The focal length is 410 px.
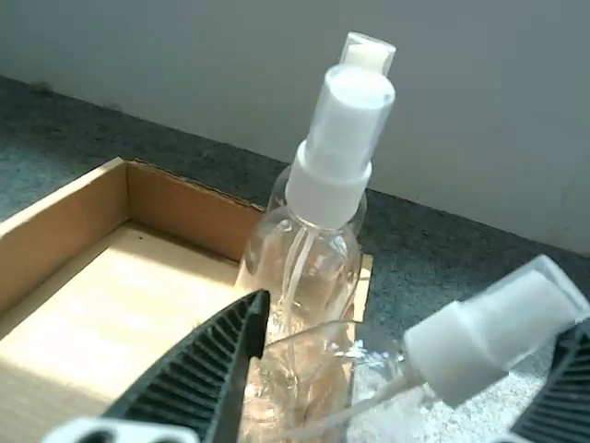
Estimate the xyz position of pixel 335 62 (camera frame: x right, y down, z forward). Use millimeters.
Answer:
(23, -123, 322)

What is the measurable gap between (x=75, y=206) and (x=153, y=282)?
0.054 meters

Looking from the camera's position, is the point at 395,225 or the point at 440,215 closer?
the point at 395,225

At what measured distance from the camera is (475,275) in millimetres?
310

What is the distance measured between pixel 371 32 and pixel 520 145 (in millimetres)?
151

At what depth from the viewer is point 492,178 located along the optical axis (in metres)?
0.358

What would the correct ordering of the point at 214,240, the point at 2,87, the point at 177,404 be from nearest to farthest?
1. the point at 177,404
2. the point at 214,240
3. the point at 2,87

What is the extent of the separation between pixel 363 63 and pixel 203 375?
112 millimetres

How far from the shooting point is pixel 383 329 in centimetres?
24.0

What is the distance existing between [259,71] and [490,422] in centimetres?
28.4

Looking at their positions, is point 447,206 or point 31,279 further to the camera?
point 447,206

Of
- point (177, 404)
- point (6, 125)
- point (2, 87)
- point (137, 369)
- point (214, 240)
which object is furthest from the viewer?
point (2, 87)

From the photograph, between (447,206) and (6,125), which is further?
(447,206)

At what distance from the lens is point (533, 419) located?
7.7cm

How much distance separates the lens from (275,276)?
0.137m

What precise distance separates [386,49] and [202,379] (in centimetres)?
12.1

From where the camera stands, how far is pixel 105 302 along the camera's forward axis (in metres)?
0.202

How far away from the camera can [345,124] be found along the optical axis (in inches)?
4.06

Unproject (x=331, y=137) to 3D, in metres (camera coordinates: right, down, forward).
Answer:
(0.007, -0.021, 0.106)

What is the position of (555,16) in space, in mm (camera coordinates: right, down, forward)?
(171, -141, 284)

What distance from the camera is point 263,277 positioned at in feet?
0.460

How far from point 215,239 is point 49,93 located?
0.234 m

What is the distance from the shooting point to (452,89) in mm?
321
